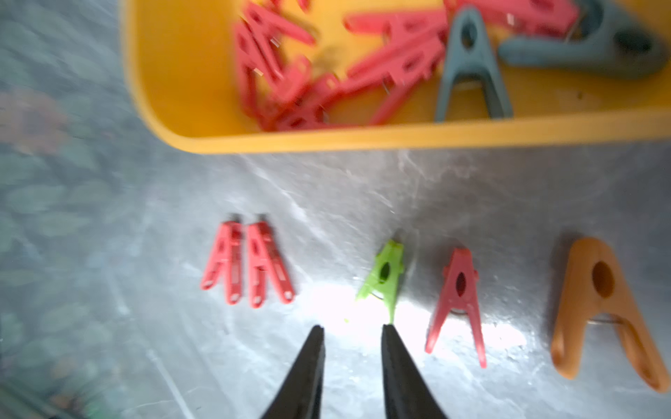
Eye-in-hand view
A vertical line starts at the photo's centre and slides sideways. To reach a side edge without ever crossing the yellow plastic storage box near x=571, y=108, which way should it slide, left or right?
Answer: left
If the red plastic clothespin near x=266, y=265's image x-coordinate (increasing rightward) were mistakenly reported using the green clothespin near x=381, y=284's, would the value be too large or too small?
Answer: too large
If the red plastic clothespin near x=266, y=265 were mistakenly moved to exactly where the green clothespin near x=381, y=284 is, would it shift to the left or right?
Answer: right
